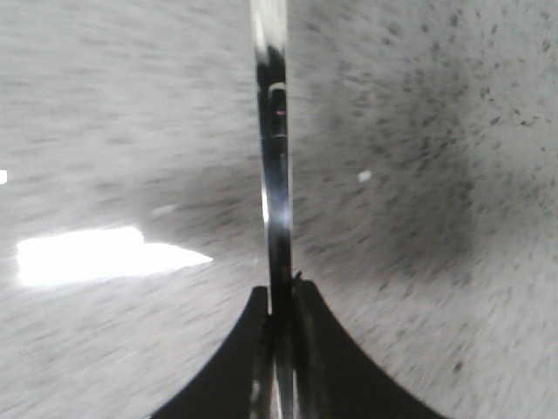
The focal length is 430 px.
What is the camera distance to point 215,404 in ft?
0.212

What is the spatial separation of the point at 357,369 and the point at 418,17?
114 mm

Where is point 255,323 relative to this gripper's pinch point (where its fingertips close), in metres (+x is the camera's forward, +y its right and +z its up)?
(-0.025, -0.007, 0.006)

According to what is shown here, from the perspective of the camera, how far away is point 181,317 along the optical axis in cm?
16.0

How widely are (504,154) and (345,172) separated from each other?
0.183 feet

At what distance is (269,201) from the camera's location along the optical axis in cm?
9.5

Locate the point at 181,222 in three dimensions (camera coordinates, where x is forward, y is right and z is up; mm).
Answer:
(152, -33, -8)

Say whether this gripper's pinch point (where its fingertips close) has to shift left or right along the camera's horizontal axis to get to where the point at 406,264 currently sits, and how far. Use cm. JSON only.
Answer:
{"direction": "right", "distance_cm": 4.5}

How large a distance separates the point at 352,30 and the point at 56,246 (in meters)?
0.125

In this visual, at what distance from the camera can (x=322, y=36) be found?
0.459 ft

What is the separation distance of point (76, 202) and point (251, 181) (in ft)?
0.200

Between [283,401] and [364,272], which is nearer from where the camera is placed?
[283,401]

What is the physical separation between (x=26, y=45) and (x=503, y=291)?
186mm

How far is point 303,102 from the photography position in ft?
0.473

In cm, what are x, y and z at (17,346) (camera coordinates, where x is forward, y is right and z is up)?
(16.0, -9.6, -5.4)

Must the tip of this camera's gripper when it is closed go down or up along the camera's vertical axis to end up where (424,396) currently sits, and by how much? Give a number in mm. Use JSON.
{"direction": "down", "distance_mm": 45}

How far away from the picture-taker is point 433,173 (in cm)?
15.2

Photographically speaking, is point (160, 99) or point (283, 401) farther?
point (160, 99)

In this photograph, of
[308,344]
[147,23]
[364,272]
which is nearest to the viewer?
[308,344]

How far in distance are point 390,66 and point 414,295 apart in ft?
0.272

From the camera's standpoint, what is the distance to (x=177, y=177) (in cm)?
14.9

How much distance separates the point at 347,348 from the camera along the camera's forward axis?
3.19 inches

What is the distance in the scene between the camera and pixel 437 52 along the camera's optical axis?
0.143 metres

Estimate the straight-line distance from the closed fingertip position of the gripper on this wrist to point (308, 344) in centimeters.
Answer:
3.3

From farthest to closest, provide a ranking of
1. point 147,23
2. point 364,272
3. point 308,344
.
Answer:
point 364,272, point 147,23, point 308,344

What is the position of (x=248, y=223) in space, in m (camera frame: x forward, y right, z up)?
(0.153, -0.010, -0.008)

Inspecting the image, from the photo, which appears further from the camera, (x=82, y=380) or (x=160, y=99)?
(x=82, y=380)
